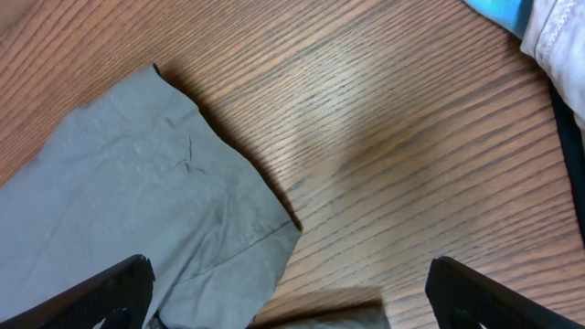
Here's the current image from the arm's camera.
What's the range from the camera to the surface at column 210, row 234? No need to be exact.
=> ~27 cm
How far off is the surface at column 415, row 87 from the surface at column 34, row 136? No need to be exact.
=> ~35 cm
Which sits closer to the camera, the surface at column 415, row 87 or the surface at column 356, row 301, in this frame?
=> the surface at column 415, row 87
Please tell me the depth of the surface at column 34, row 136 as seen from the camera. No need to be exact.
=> ~29 cm
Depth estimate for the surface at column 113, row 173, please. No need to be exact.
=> ~28 cm
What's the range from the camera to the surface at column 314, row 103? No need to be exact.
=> ~23 cm
